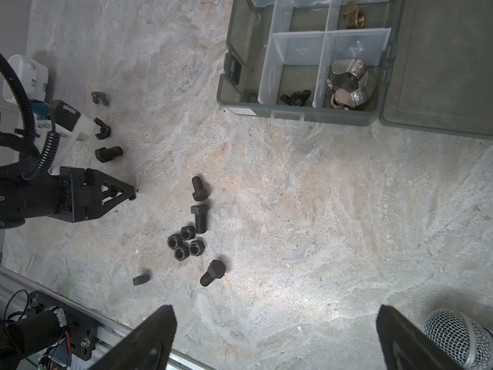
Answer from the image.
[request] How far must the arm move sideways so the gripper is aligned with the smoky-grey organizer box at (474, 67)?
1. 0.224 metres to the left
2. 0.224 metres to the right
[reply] 2
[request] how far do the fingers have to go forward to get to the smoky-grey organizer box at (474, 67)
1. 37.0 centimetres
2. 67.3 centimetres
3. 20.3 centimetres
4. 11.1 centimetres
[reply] 3
